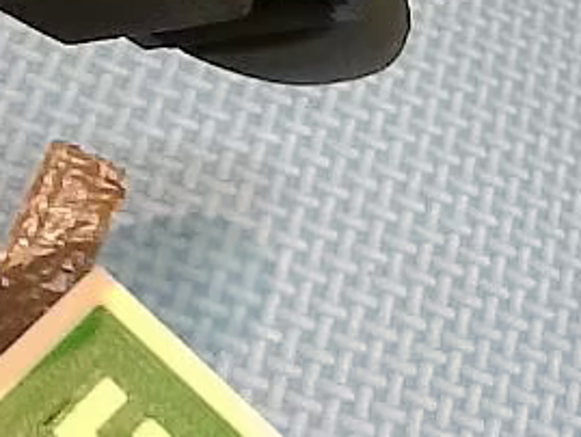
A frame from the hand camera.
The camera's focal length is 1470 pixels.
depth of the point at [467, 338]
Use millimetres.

205 millimetres

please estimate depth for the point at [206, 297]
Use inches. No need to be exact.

8 inches

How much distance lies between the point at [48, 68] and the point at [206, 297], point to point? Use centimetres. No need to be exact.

4 centimetres

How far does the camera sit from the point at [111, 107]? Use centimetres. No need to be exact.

20 centimetres

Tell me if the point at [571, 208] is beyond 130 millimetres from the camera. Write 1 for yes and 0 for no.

1

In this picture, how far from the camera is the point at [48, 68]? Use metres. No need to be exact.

0.20 metres

